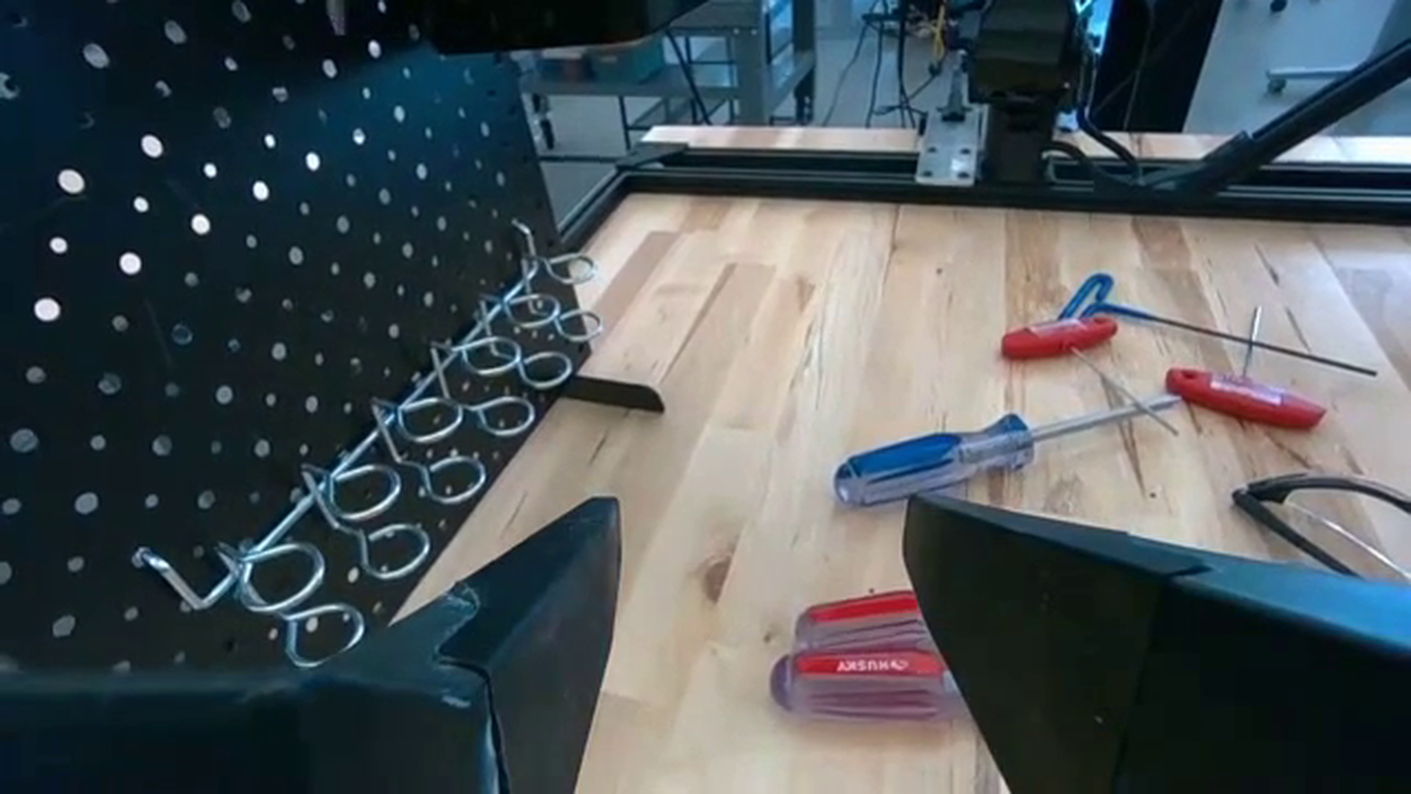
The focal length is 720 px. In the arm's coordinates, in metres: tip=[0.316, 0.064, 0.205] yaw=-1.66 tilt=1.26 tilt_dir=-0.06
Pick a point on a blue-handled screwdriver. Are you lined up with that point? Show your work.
Blue-handled screwdriver: pixel (938, 459)
Where the gripper would land if lowered straight down: below the image
Offset right in the image ≈ 0.092 m
Offset up in the image ≈ 0.207 m
Image right, in the arm's axes = (cos(yaw), sin(yaw)) = (cos(-1.66), sin(-1.66)) = (-0.089, -0.996)
Image up, in the arm's axes = (-sin(yaw), cos(yaw)) = (0.996, -0.089)
Move = offset right × image right + offset up × image up = 0.092 × (-0.089, -0.996) + 0.207 × (0.996, -0.089) = (0.198, -0.110) m
New position = tip + move = (0.316, 0.064) + (0.198, -0.110) = (0.514, -0.046) m
Distance to move = √(0.198² + (-0.110)²) = 0.227 m
Lined up (within 0.02 m)? 0.227 ≥ 0.02, so no
